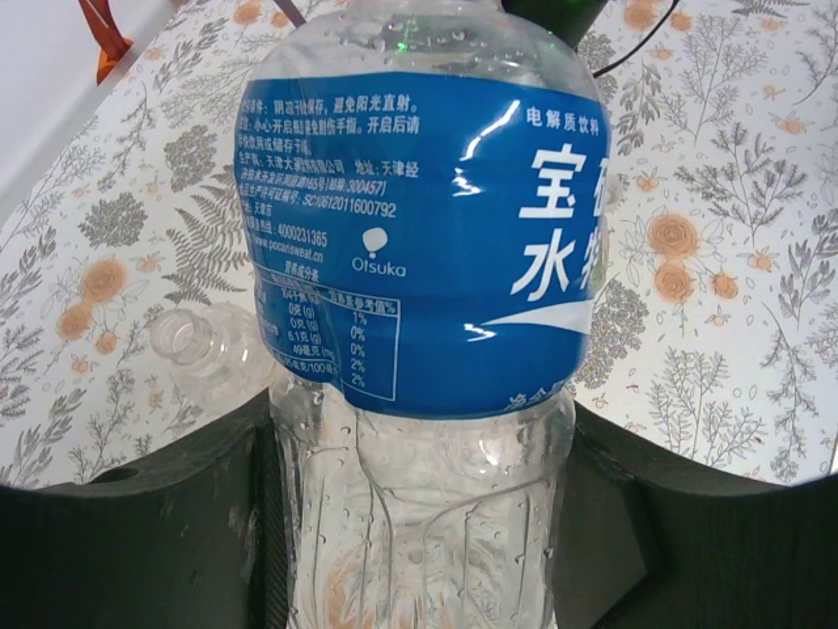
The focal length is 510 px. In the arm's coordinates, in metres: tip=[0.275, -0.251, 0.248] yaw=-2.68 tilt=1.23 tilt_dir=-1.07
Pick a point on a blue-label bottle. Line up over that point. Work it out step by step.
Blue-label bottle: at (419, 250)
Spot straight below the gripper: (418, 380)
Offset right in the image ≈ 0.009 m
Offset up in the image ≈ -0.004 m
Image right, in the arm's axes = (cos(yaw), sin(yaw)) = (cos(-2.68), sin(-2.68)) = (-0.895, -0.445)
Image up, in the arm's axes = (-sin(yaw), cos(yaw)) = (0.445, -0.895)
Move = offset right × image right + offset up × image up = 0.009 × (-0.895, -0.445) + (-0.004) × (0.445, -0.895) = (-0.010, 0.000) m
Target = tip + move = (0.275, -0.251) + (-0.010, 0.000) = (0.265, -0.251) m
Distance to move = √((-0.010)² + 0.000²) = 0.010 m
Lined up already (within 0.02 m)? 0.010 < 0.02, so yes
